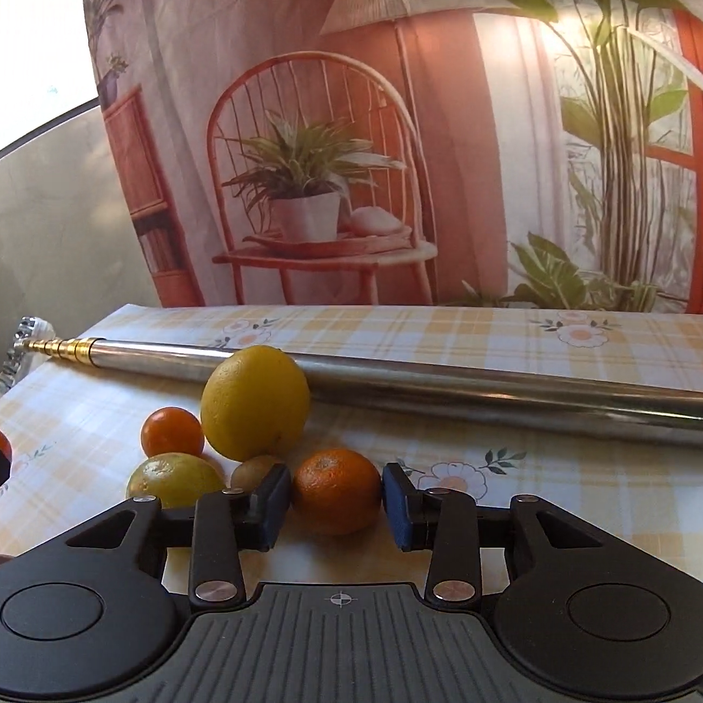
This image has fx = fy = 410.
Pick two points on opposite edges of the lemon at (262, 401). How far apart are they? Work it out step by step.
Actual size ≈ 5.5 cm
Opposite edges: (201, 410), (309, 395)
Apparent size = √((309 − 201)² + (410 − 395)²) = 109 px
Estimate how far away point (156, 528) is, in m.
0.08
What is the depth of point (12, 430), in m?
0.30
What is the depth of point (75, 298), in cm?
110.0
